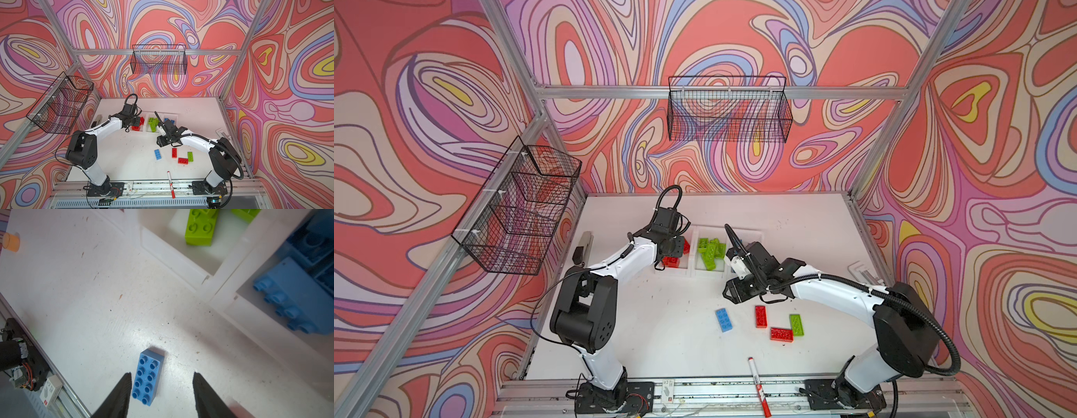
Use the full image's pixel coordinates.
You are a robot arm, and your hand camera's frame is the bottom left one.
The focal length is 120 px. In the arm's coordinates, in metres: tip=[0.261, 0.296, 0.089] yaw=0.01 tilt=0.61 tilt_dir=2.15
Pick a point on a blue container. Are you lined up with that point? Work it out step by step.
Blue container: at (262, 326)
Going straight down, the gripper lands at: (178, 352)
Gap right in the image ≈ 0.081 m
Gap up in the image ≈ 0.039 m
Image right, in the arm's axes = (cos(yaw), sin(yaw)) = (cos(0.01), sin(0.01)) = (1.000, 0.010)
Image up, in the arm's axes = (-sin(yaw), cos(yaw)) = (-0.010, 1.000)
Move = gap right × image right + gap up × image up = 0.081 × (1.000, 0.010) + 0.039 × (-0.010, 1.000) = (0.081, 0.040) m
Goal = tip + move = (0.261, 0.296) + (0.081, 0.040) = (0.342, 0.336) m
Distance to move = √(0.081² + 0.040²) = 0.090 m
Lined up (within 0.02 m)? 0.090 ≥ 0.02, so no
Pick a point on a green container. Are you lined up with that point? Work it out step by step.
Green container: at (172, 257)
Going straight down, the gripper lands at: (178, 352)
Gap right in the image ≈ 0.003 m
Gap up in the image ≈ 0.107 m
Image right, in the arm's axes = (cos(yaw), sin(yaw)) = (cos(0.01), sin(0.01)) = (1.000, 0.010)
Image up, in the arm's axes = (-sin(yaw), cos(yaw)) = (-0.010, 1.000)
Move = gap right × image right + gap up × image up = 0.003 × (1.000, 0.010) + 0.107 × (-0.010, 1.000) = (0.002, 0.107) m
Goal = tip + move = (0.261, 0.296) + (0.002, 0.107) = (0.263, 0.403) m
Distance to move = √(0.002² + 0.107²) = 0.107 m
Lined up (within 0.02 m)? 0.107 ≥ 0.02, so no
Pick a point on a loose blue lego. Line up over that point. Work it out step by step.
Loose blue lego: at (147, 377)
Going straight down, the gripper lands at: (178, 352)
Gap right in the image ≈ -0.037 m
Gap up in the image ≈ -0.029 m
Image right, in the arm's axes = (cos(yaw), sin(yaw)) = (cos(0.01), sin(0.01)) = (1.000, 0.010)
Image up, in the arm's axes = (-sin(yaw), cos(yaw)) = (-0.010, 1.000)
Move = gap right × image right + gap up × image up = -0.037 × (1.000, 0.010) + (-0.029) × (-0.010, 1.000) = (-0.037, -0.029) m
Goal = tip + move = (0.261, 0.296) + (-0.037, -0.029) = (0.224, 0.267) m
Distance to move = √((-0.037)² + (-0.029)²) = 0.047 m
Lined up before moving (within 0.02 m)? 0.047 ≥ 0.02, so no
